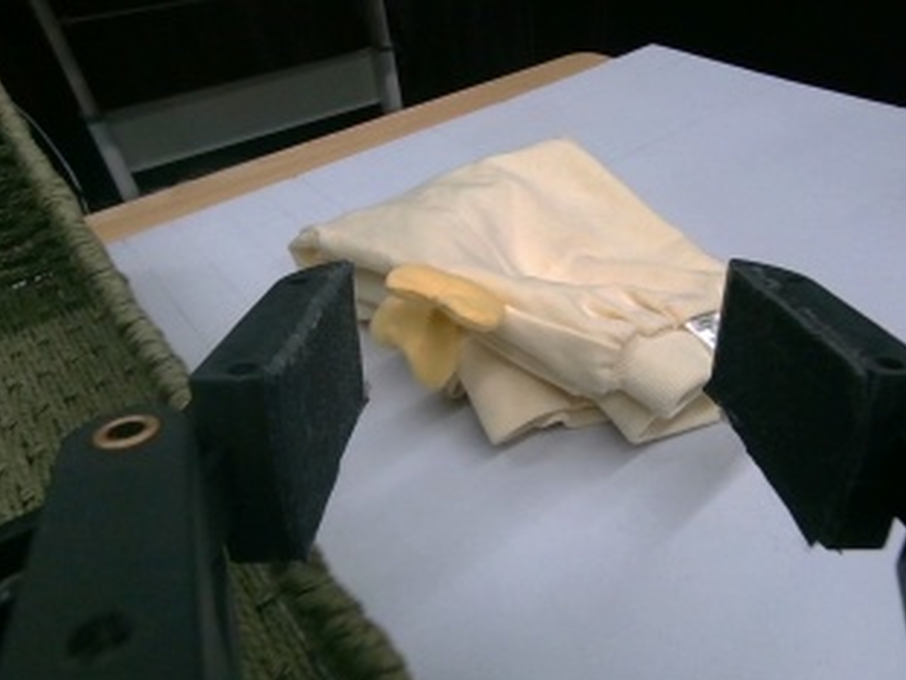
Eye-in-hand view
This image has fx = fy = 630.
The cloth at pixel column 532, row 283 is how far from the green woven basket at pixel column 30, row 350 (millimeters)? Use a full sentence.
The direct distance between the green woven basket at pixel column 30, row 350 and the cloth at pixel column 532, row 283 works out to 253 millimeters.
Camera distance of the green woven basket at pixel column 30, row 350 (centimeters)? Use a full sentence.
From where the picture was taken, the green woven basket at pixel column 30, row 350 is about 30.6 centimeters away.
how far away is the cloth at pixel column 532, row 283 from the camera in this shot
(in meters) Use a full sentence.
The cloth at pixel column 532, row 283 is at a depth of 0.243 meters.
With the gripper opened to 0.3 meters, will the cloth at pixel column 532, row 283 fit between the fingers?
yes
